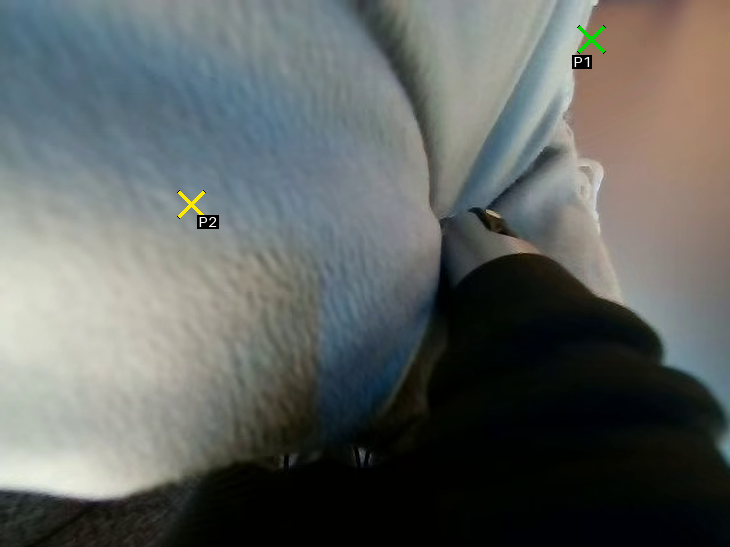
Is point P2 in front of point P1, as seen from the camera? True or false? true
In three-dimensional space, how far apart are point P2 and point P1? 72.1cm
